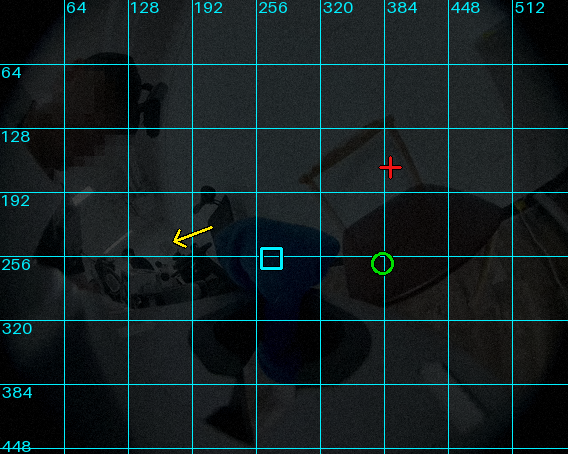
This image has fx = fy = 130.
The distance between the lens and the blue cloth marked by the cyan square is 8.6 cm.
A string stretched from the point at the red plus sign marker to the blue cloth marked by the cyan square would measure 63.8 cm.
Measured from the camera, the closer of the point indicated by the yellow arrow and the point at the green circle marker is the point at the green circle marker.
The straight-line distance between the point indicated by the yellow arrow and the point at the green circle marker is 633.9 cm.
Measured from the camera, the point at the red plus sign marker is 45.0 cm away.
